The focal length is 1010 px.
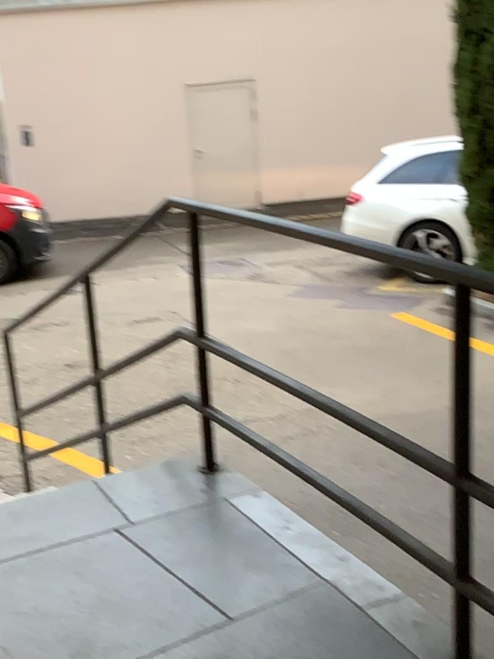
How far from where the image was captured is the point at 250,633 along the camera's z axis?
2.51m

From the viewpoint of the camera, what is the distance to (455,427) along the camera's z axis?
2156 millimetres

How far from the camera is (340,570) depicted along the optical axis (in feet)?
9.04

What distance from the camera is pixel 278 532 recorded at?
2.98 m

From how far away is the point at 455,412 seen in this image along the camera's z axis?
85.2 inches

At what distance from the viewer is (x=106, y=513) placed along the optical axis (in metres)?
3.19

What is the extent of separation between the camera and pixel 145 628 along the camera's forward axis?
2.55 metres

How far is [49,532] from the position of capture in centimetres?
308
